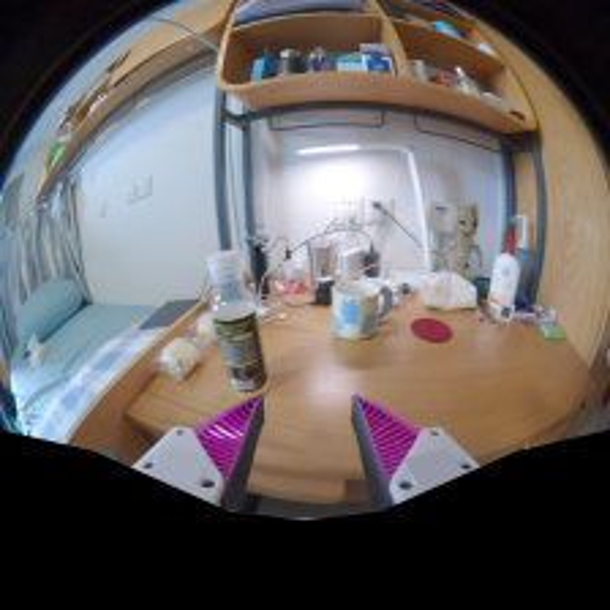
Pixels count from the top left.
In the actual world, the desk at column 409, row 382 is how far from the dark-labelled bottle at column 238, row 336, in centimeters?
25.9 cm
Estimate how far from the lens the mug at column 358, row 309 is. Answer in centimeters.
42.5 cm
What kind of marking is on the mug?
The mug is pale with light blue patches on it.
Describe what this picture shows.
A gripper with two purple-lined fingers faces a wooden desk holding various items, with shelves above and a bed off to the left.
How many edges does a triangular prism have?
A triangular prism has nine edges.
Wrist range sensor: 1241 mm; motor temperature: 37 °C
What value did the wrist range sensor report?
1241 mm
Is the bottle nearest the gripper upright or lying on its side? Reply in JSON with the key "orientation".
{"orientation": "upright"}
